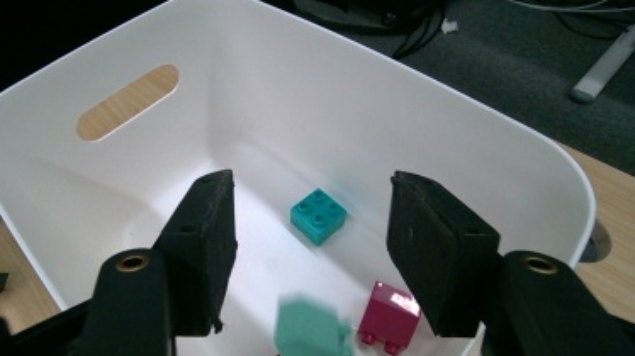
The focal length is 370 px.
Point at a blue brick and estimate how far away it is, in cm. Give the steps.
Location: (316, 212)
Edge pixels: (302, 200), (333, 231)
Span in the image = √((333 - 302)² + (231 - 200)²) = 44 px
Real span ≈ 3.4 cm
Depth = focal length × real span / span in the image = 370 × 3.4 / 44 = 28.6 cm
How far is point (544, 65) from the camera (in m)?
1.317
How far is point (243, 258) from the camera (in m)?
0.290
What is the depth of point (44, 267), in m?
0.142
